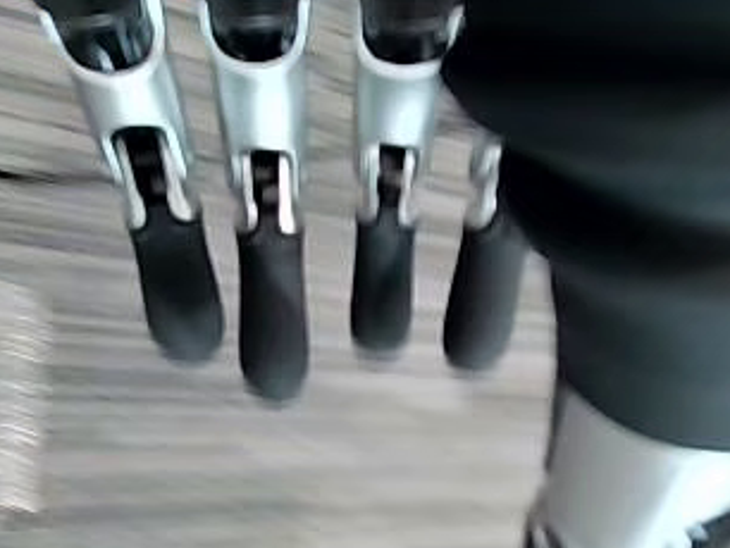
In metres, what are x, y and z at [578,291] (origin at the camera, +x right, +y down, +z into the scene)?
(0.019, 0.002, 0.066)

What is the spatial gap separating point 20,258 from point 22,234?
0.062 ft

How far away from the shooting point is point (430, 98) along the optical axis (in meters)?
0.125

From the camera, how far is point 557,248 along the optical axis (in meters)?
0.064

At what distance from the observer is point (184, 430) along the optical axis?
59.9cm

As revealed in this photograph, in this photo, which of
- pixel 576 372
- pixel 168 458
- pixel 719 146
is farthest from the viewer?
pixel 168 458

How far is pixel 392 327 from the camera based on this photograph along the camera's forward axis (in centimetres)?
17.2

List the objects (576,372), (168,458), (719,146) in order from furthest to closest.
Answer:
(168,458) > (576,372) > (719,146)

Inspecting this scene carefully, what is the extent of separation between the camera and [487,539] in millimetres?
735

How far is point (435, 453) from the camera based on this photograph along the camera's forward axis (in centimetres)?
71.5

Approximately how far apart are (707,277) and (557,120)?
0.055ft

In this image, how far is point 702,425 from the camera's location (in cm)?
7.1

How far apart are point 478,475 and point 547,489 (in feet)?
2.063

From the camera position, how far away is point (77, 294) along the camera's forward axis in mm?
571

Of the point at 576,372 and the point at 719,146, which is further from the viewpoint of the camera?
the point at 576,372

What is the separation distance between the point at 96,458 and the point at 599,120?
1.903ft

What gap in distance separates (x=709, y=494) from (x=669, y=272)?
73mm

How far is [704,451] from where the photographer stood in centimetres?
7.5

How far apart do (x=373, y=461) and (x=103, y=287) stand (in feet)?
0.972

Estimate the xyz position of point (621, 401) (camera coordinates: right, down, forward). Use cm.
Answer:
(2.7, 1.3, 7.5)

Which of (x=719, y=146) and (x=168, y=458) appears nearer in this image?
(x=719, y=146)

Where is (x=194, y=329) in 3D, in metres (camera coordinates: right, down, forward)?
(-0.037, 0.012, 0.156)
